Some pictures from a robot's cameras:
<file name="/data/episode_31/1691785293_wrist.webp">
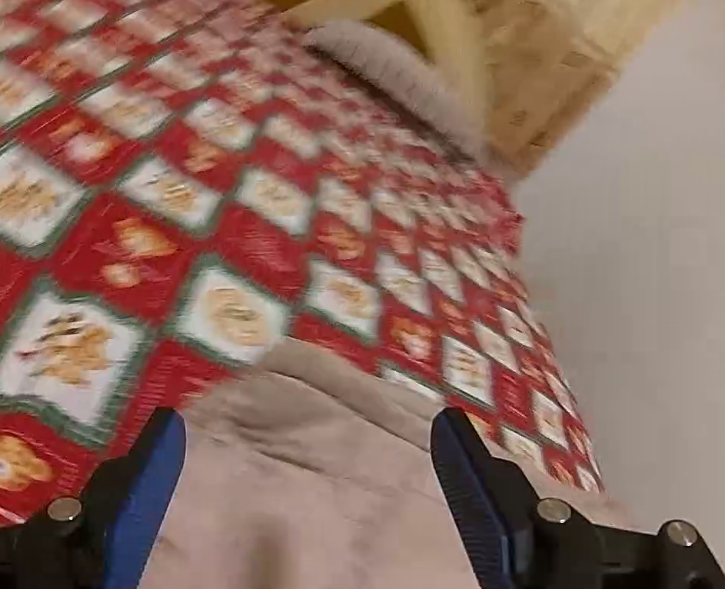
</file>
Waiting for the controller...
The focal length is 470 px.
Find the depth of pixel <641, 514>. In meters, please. 1.22 m
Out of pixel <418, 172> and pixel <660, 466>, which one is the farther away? pixel <660, 466>
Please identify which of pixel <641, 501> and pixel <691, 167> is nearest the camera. pixel <641, 501>
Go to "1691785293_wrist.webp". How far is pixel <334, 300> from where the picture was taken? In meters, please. 0.43 m
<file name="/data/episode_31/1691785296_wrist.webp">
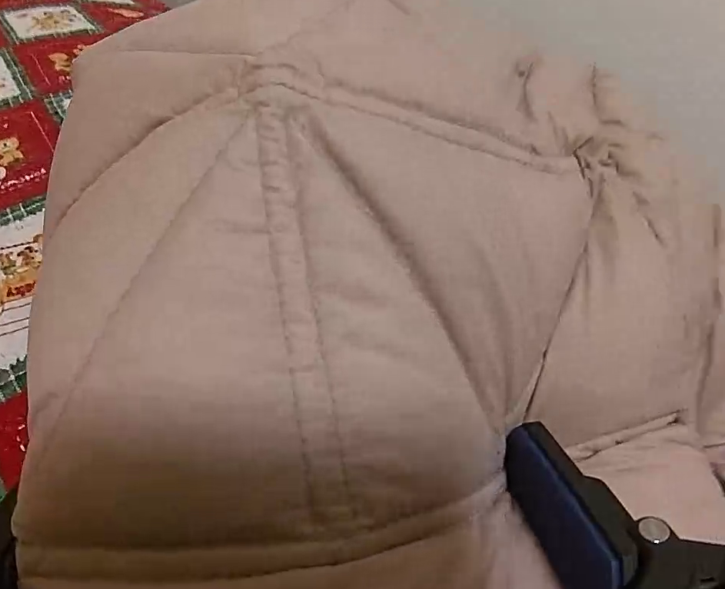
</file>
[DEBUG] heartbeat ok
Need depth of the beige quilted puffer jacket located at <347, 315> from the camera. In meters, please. 0.09 m
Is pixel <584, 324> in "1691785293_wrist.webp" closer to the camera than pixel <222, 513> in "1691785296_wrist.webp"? no
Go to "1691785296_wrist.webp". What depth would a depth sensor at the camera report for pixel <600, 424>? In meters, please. 0.12 m
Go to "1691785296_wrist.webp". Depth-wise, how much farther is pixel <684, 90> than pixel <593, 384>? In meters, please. 0.62 m
